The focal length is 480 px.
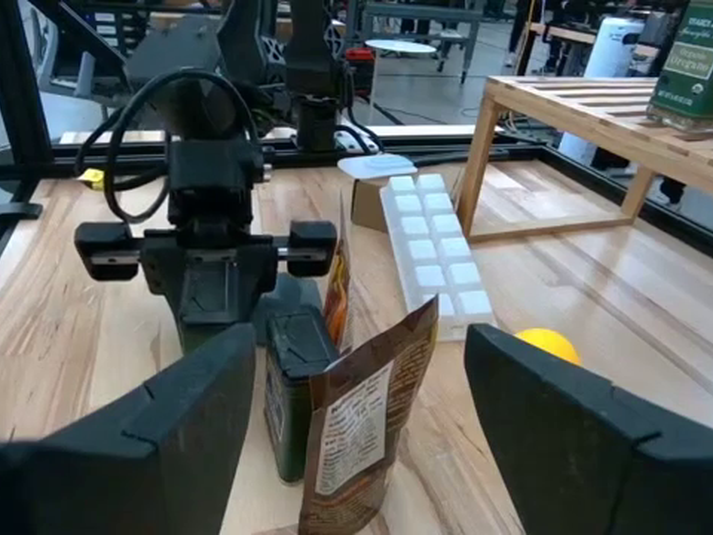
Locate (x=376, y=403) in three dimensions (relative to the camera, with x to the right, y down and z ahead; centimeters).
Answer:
(0.8, 5.8, 20.8)

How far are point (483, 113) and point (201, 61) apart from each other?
28.3cm

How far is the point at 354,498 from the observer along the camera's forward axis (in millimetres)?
231

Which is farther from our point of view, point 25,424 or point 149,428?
point 25,424

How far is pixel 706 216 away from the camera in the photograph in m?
0.61

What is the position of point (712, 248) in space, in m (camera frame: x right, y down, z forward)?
(0.395, -0.021, 0.561)

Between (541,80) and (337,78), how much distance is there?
0.26 meters

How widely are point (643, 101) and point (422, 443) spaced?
12.90 inches

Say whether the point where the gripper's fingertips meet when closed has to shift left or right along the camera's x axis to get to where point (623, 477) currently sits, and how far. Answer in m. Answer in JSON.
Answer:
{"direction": "right", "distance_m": 0.031}

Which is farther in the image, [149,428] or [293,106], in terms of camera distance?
[293,106]

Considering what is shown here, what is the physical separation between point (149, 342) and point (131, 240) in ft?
0.28

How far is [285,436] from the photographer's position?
9.79 inches

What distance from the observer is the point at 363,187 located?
1.673 ft

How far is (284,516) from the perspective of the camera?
25.0 cm

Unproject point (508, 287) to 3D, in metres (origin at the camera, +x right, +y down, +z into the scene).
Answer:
(0.142, 0.019, 0.462)

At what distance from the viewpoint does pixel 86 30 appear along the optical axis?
1.630ft

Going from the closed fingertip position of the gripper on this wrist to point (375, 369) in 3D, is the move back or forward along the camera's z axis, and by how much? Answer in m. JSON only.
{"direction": "forward", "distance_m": 0.085}

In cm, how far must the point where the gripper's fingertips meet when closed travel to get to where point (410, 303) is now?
29.0

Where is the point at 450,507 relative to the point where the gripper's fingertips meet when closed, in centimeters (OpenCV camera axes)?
(4.9, 11.3, 15.7)

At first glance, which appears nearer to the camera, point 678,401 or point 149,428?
point 149,428

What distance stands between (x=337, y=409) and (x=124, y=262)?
0.20m

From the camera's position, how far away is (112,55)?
51.8cm

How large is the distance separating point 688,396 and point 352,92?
48.3cm

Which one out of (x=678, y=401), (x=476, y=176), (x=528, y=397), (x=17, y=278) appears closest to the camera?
(x=528, y=397)

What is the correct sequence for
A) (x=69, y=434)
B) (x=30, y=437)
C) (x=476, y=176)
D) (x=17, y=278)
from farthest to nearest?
(x=476, y=176), (x=17, y=278), (x=30, y=437), (x=69, y=434)

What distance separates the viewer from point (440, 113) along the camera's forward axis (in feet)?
12.12

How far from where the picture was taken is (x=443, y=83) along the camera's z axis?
4461 millimetres
